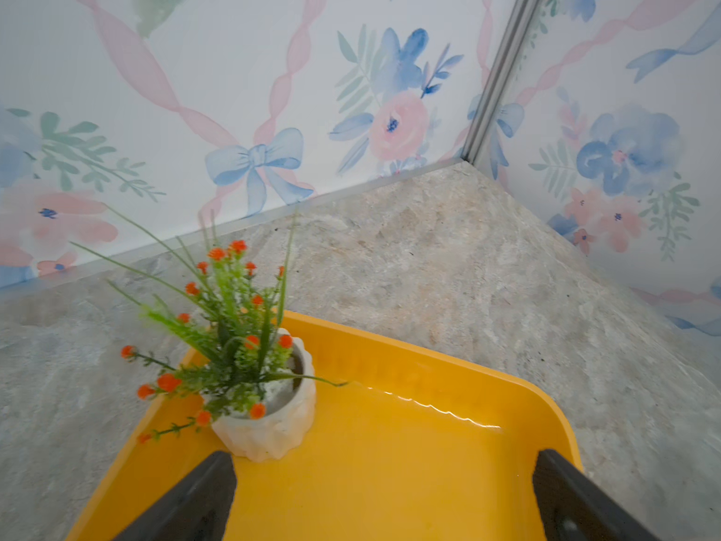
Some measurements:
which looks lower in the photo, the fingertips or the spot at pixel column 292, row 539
In the photo, the spot at pixel column 292, row 539 appears lower than the fingertips.

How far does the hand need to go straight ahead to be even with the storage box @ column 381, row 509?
It's 101 mm.

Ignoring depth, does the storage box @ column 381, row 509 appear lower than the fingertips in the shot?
Yes.

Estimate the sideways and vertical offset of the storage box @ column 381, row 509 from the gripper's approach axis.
Move the gripper 4 mm to the left and 204 mm down.

